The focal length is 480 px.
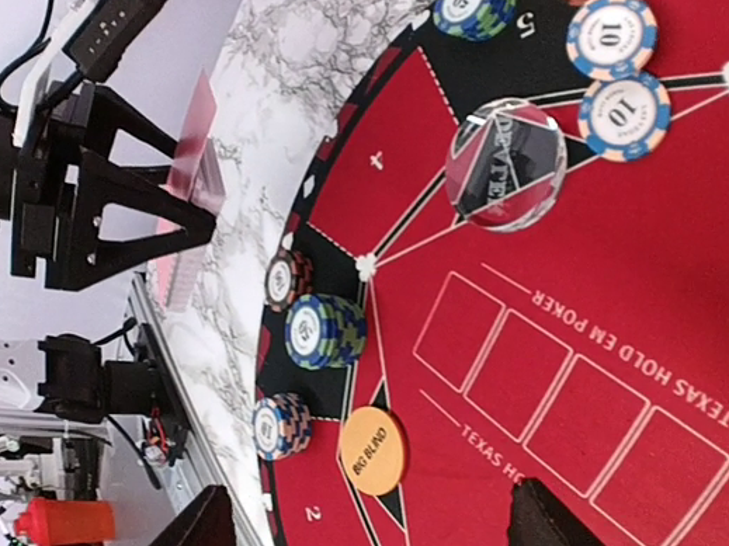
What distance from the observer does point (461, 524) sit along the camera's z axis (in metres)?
0.20

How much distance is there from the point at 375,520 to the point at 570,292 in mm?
158

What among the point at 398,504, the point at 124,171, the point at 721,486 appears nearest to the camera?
the point at 721,486

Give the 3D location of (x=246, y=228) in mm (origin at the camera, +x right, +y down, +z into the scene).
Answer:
(-100, -38, 401)

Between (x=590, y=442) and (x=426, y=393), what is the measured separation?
86 millimetres

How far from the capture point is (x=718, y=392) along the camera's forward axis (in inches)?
5.09

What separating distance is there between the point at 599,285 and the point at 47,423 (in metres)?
0.82

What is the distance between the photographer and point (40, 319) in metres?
0.63

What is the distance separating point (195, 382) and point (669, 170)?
1.397 ft

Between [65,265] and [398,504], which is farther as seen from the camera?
[398,504]

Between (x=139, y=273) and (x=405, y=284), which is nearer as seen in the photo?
(x=405, y=284)

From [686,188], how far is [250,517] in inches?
14.13

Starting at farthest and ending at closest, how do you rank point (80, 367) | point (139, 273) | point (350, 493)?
point (139, 273), point (80, 367), point (350, 493)

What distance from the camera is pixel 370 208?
0.28 m

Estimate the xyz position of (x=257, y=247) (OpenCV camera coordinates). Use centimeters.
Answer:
(-8.5, -2.0, 38.0)

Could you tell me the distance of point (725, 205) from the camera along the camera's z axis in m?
0.14

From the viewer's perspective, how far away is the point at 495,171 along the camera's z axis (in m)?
0.21

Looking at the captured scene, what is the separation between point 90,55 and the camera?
0.559 ft

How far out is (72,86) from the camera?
0.610 ft

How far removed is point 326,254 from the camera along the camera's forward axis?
11.90 inches

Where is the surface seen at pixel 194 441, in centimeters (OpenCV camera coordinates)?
(-16.5, 16.4, 43.3)

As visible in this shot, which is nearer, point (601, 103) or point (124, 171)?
point (601, 103)

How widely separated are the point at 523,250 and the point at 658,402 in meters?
0.09
